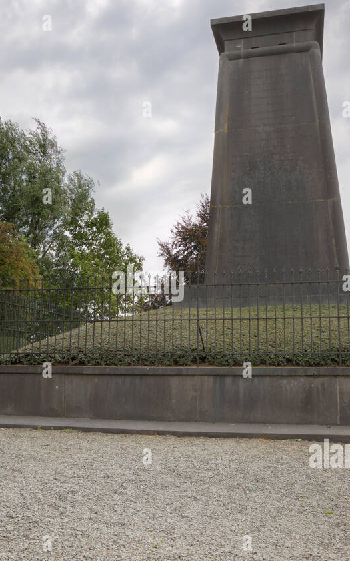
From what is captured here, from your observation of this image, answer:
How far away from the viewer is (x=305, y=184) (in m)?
11.8

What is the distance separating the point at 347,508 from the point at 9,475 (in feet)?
9.50

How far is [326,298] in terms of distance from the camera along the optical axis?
11021mm

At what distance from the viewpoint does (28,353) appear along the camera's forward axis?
915cm

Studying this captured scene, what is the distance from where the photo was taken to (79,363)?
8902mm

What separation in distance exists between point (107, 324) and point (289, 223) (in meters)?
4.46

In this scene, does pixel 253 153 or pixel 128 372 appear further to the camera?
pixel 253 153

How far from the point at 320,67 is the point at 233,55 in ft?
6.48

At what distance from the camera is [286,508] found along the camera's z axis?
3990 millimetres

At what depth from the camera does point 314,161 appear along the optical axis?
11825 mm

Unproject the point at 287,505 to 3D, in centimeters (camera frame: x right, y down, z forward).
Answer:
(84, 170, 406)

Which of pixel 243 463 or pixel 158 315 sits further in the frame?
pixel 158 315

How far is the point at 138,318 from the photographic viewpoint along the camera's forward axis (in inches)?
415

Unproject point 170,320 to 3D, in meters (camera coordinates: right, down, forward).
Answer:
(-0.09, 0.71, 9.62)

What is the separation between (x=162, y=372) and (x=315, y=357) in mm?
2317

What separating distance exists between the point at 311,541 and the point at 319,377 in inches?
193

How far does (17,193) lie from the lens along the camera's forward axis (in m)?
29.0

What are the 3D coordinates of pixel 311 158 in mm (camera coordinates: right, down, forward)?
(2862, -2548, 11851)

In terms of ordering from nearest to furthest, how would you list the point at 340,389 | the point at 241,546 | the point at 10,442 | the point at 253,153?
the point at 241,546 → the point at 10,442 → the point at 340,389 → the point at 253,153

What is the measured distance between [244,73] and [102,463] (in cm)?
1014

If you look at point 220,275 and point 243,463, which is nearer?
point 243,463

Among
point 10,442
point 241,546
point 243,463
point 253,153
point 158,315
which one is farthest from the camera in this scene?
point 253,153

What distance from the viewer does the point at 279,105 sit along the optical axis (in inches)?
488
